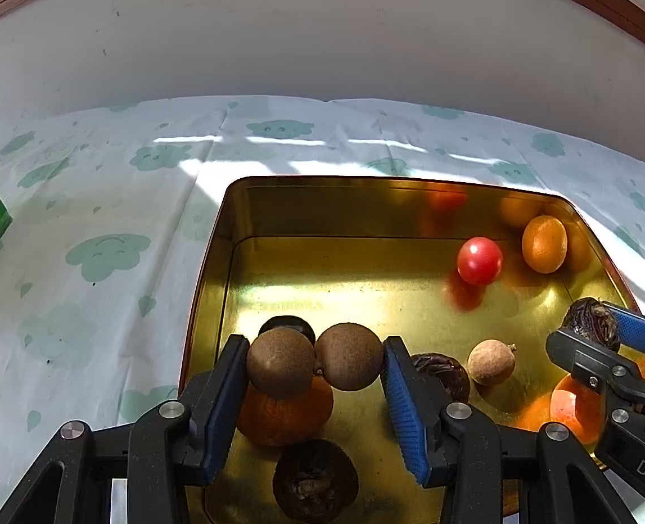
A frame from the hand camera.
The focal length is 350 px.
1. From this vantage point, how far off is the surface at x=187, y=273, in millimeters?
203
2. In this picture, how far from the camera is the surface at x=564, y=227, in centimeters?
20
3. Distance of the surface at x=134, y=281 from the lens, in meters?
0.20
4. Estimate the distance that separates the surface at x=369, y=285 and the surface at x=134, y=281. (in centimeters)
15
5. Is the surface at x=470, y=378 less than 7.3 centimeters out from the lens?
no
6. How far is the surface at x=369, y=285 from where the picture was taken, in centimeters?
20
